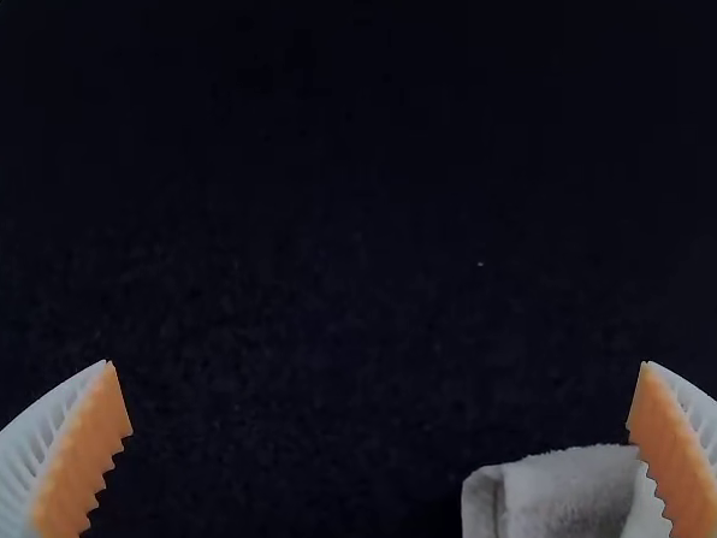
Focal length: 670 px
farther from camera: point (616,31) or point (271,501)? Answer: point (616,31)
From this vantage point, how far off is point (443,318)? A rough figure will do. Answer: 0.28 metres
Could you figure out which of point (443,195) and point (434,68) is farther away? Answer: point (434,68)
